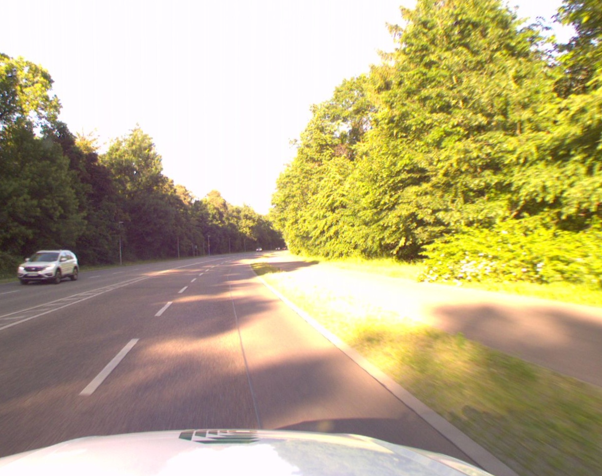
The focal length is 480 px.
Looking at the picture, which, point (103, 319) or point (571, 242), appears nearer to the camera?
point (103, 319)

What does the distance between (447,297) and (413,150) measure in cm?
735

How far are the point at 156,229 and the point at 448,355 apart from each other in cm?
6925

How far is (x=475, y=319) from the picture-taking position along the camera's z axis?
32.3ft

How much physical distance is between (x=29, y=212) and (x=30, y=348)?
30.7 metres

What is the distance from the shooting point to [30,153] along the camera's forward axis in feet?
117

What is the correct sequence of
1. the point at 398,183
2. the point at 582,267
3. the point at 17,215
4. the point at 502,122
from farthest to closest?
the point at 17,215 > the point at 398,183 > the point at 502,122 > the point at 582,267

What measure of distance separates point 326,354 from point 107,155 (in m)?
66.7

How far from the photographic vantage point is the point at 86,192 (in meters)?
49.6

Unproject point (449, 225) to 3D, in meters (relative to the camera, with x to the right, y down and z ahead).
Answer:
(5.25, -0.44, 19.14)

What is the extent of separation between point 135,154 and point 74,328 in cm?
6601

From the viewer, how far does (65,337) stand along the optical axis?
25.3 ft

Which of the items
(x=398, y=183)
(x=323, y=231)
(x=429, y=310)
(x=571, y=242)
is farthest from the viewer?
(x=323, y=231)

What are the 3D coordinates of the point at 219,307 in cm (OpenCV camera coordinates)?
(-219, 178, 1227)

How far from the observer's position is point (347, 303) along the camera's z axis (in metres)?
12.5

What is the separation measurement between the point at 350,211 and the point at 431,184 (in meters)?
17.1

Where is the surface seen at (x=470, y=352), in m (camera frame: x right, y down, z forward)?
(2.08, 1.46, 6.64)

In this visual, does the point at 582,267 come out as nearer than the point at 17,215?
Yes

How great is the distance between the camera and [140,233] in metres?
75.9

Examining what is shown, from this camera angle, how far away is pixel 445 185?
20.6 metres

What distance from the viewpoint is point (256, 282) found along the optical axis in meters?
21.2

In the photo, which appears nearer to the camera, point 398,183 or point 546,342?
point 546,342

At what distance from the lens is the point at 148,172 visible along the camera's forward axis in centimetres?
6945
